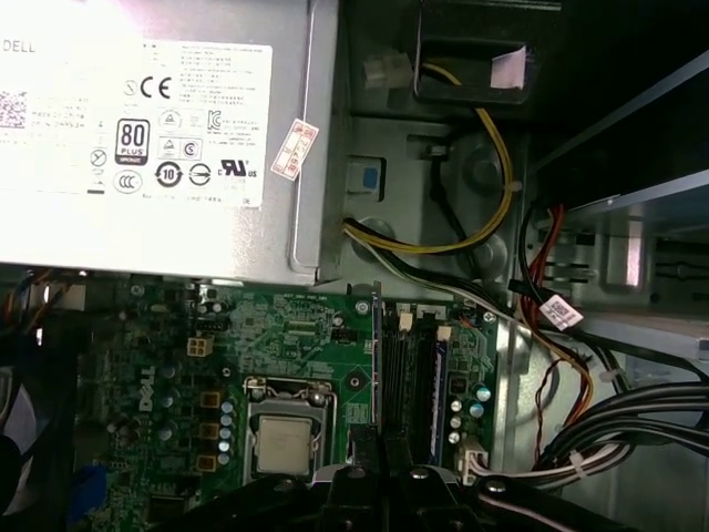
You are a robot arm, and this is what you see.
Prompt: Determine the distance from the spot at (x=207, y=73) to the CPU socket @ (x=283, y=443). Measure in cm.
Response: 20.0 centimeters

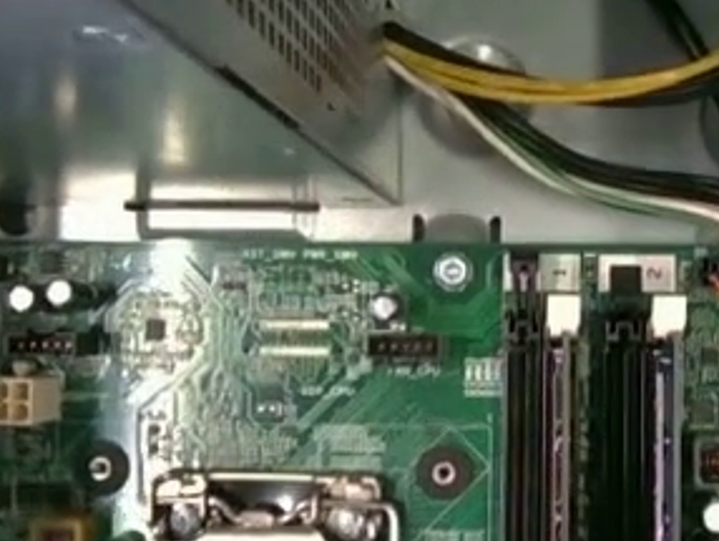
Prompt: Determine the distance from the spot at (x=358, y=529) to the green motherboard @ (x=350, y=368). Measure in cm.
Response: 3.4 centimeters

